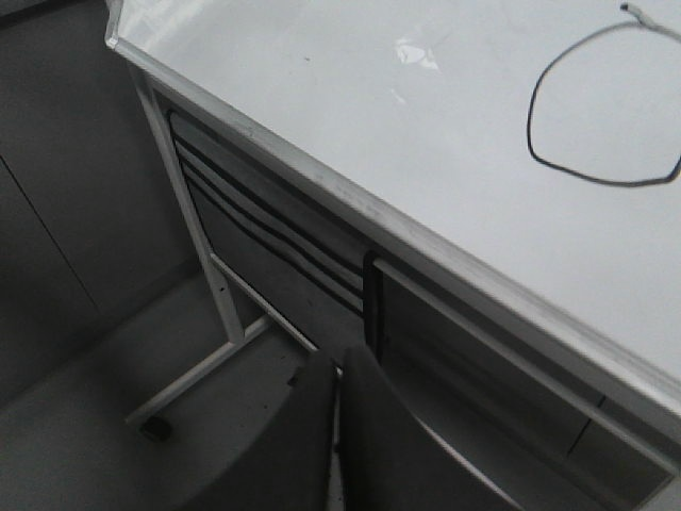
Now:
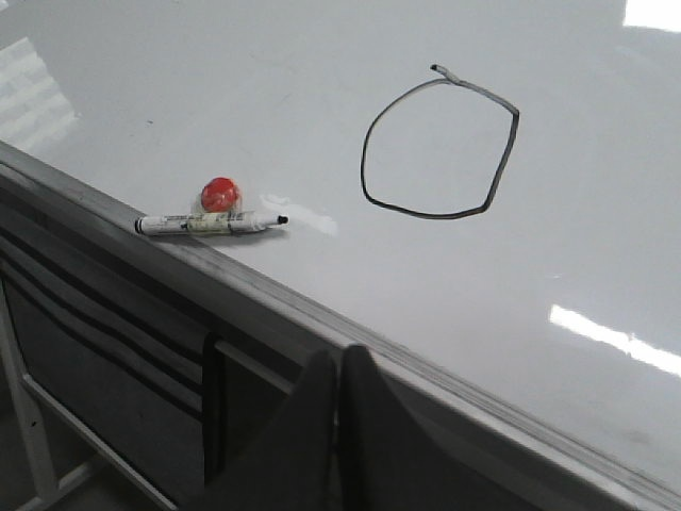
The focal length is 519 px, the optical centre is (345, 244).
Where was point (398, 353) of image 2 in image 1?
[557, 316]
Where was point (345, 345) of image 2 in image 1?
[503, 302]
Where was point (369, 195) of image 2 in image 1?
[535, 153]
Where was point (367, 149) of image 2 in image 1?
[536, 101]
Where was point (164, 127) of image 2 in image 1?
[320, 64]
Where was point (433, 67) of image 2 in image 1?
[623, 7]
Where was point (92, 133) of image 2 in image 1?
[253, 68]
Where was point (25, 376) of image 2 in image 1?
[211, 254]
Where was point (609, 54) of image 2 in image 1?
out of view
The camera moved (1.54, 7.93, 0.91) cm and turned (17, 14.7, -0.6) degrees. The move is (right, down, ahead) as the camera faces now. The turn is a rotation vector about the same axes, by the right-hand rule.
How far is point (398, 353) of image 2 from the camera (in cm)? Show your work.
Same point in image 1: (557, 316)
Lens distortion: small
Without the rotation = (557, 316) rotated by (-17, -14.7, 0.6) degrees = (423, 476)
Parallax in y = 476 - 353 = 123 px
Pixels from centre = 476 - 244 = 232 px
Depth = (focal length · move down - pixels from centre · move ahead) / parallax = (519 · 7.93 - 232 · 0.91) / 123 = (4115.67 - 211.12) / 123 = 3904.55 / 123 = 31.7 cm
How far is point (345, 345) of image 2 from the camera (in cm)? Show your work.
Same point in image 1: (503, 302)
Lens distortion: small
Without the rotation = (503, 302) rotated by (-17, -14.7, 0.6) degrees = (370, 464)
Parallax in y = 464 - 345 = 119 px
Pixels from centre = 464 - 244 = 220 px
Depth = (focal length · move down - pixels from centre · move ahead) / parallax = (519 · 7.93 - 220 · 0.91) / 119 = (4115.67 - 200.2) / 119 = 3915.47 / 119 = 32.9 cm
